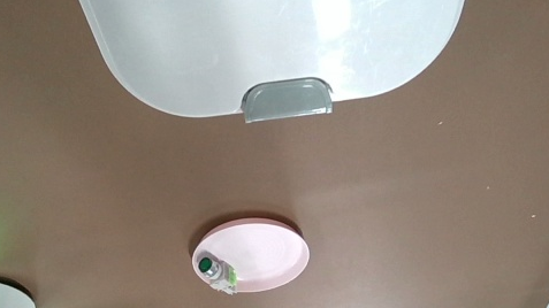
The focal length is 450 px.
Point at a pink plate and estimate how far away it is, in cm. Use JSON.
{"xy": [267, 253], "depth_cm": 71.2}
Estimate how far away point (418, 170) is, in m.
0.611
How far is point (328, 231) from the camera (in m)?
0.693
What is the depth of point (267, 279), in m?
0.764
